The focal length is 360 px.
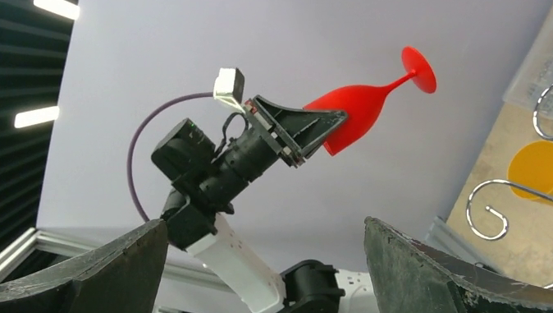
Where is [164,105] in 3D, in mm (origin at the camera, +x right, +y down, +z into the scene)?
(-217, -98, 686)

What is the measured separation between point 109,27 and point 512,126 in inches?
33.45

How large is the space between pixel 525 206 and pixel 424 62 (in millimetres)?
392

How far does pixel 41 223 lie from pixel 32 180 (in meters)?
2.650

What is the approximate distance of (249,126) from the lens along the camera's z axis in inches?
18.62

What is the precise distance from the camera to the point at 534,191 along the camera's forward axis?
1.550 feet

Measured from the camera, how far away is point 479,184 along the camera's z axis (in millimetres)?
788

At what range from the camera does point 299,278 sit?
0.573 metres

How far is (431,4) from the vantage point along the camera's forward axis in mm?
746

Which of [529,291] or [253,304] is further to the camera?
[253,304]

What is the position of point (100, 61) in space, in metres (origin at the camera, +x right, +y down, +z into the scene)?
(-0.361, -0.195, 0.722)

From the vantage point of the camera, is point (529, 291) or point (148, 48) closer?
point (529, 291)

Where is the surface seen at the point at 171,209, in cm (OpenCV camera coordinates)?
(-13.8, 6.8, 45.9)

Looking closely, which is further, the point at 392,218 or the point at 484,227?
the point at 392,218

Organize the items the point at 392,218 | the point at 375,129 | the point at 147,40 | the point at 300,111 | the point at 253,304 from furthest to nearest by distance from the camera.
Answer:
the point at 392,218
the point at 375,129
the point at 147,40
the point at 253,304
the point at 300,111

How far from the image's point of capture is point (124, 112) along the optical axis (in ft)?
2.475

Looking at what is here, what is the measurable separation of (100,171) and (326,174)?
1.684 feet

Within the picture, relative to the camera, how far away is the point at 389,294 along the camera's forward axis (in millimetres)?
117

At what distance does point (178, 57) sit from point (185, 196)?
0.388 metres

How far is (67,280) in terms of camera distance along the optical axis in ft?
0.256

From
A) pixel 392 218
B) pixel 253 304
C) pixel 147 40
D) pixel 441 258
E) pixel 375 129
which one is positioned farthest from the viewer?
pixel 392 218

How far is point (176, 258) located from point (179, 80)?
1.434 feet

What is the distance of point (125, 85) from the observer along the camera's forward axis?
2.427 ft
